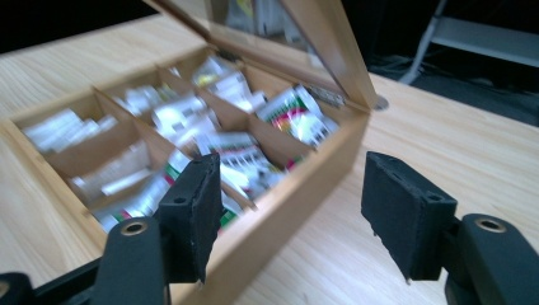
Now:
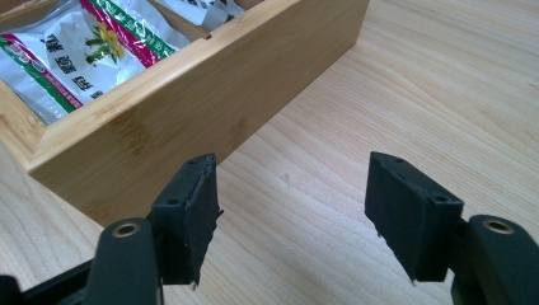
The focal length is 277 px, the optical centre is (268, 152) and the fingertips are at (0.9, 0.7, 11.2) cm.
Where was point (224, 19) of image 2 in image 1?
[262, 189]
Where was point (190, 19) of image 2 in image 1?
[238, 190]
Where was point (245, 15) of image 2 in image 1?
[278, 186]
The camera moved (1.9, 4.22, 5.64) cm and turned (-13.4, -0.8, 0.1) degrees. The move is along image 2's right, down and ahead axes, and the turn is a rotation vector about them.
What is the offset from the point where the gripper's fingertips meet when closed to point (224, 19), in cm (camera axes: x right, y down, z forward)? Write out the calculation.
In image 1: (262, 189)
Lens distortion: small
Without the rotation = (262, 189) rotated by (13.4, 0.8, -0.1) degrees = (266, 124)
Parallax in y = 124 - 19 = 105 px
Pixels from centre = 124 - 152 = -28 px
Depth = (focal length × move down - pixels from centre × move ahead) / parallax = (277 × 4.22 - (-28) × 5.64) / 105 = (1168.94 - (-157.92)) / 105 = 1326.86 / 105 = 12.6 cm
Right of the camera = (x - centre x) × depth / focal length = (224 - 268) × 12.6 / 277 = -2.0 cm
Down from the camera = (y - centre y) × depth / focal length = (19 - 152) × 12.6 / 277 = -6.0 cm
Offset = (right, down, depth) - fingertips = (-2.0, -6.0, 12.6) - (0.9, 0.7, 11.2) = (-2.9, -6.7, 1.4) cm
Between the fingers? no
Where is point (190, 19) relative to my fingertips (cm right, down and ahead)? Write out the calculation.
In image 1: (238, 190)
Lens distortion: small
Without the rotation = (238, 190) rotated by (13.4, 0.8, -0.1) degrees = (242, 125)
Parallax in y = 125 - 19 = 106 px
Pixels from centre = 125 - 152 = -27 px
Depth = (focal length × move down - pixels from centre × move ahead) / parallax = (277 × 4.22 - (-27) × 5.64) / 106 = (1168.94 - (-152.28)) / 106 = 1321.22 / 106 = 12.5 cm
Right of the camera = (x - centre x) × depth / focal length = (190 - 268) × 12.5 / 277 = -3.5 cm
Down from the camera = (y - centre y) × depth / focal length = (19 - 152) × 12.5 / 277 = -6.0 cm
Offset = (right, down, depth) - fingertips = (-3.5, -6.0, 12.5) - (0.9, 0.7, 11.2) = (-4.4, -6.7, 1.3) cm
Between the fingers? no
